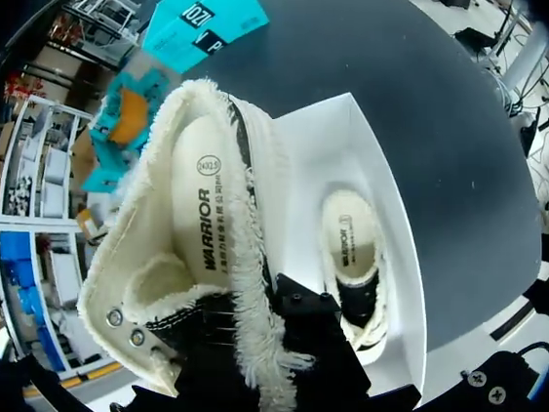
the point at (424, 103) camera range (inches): 9.8
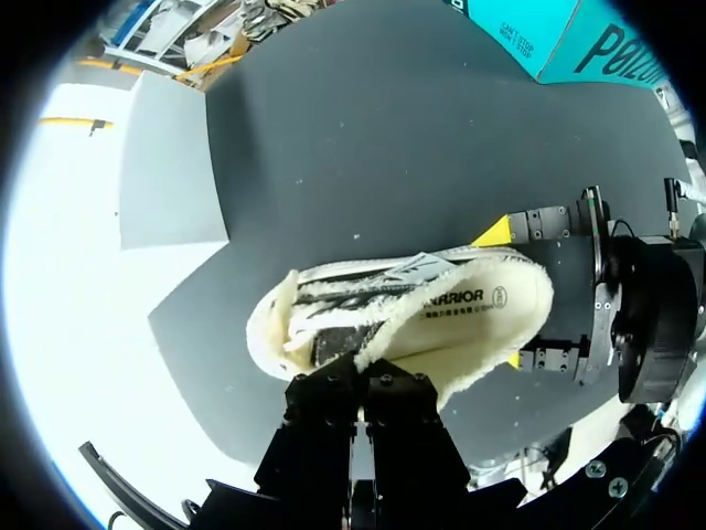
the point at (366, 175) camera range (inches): 7.8
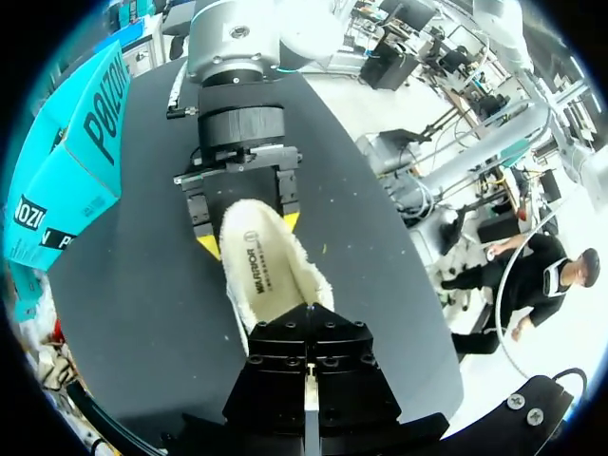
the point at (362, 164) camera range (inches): 12.9
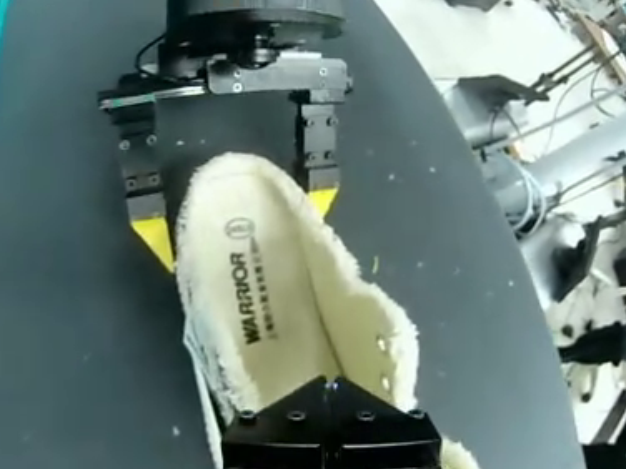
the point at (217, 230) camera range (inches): 7.4
